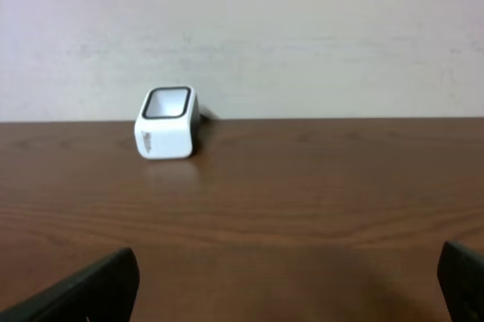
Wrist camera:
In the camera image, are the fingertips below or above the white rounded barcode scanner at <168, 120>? below
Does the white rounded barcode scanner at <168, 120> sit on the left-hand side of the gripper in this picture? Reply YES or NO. YES
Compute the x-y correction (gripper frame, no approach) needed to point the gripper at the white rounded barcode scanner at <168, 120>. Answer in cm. left by 17.5 centimetres, down by 5.5 centimetres
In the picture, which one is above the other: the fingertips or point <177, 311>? the fingertips
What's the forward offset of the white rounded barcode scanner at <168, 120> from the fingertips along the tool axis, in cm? 36.2 centimetres
